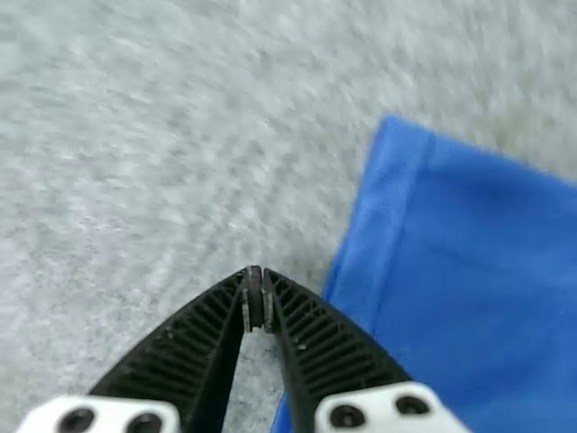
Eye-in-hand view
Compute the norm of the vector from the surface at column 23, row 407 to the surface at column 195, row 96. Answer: roughly 12.0 cm
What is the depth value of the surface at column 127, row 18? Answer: roughly 14.4 cm
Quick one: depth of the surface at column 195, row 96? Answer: roughly 14.4 cm
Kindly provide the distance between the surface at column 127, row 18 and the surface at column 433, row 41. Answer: roughly 11.0 cm
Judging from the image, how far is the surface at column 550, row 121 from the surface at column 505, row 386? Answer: roughly 9.9 cm
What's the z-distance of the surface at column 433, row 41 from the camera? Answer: roughly 15.1 cm
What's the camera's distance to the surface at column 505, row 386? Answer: roughly 14.6 cm
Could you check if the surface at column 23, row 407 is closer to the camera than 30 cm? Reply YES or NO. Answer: YES
